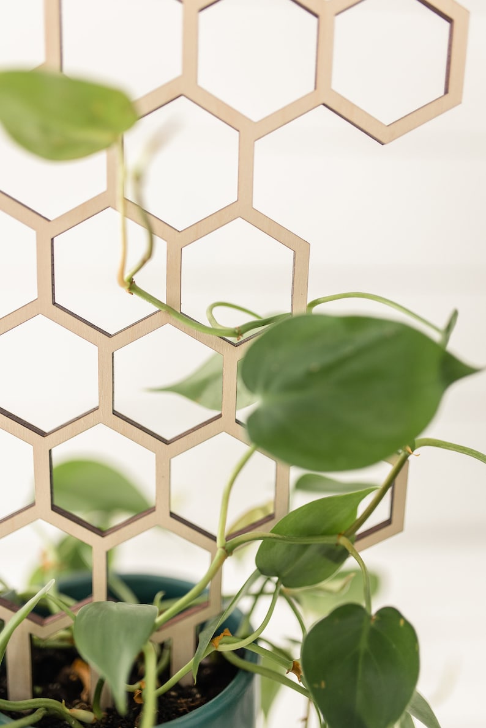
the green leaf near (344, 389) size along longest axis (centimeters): 7.2
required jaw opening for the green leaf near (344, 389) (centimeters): 4.8
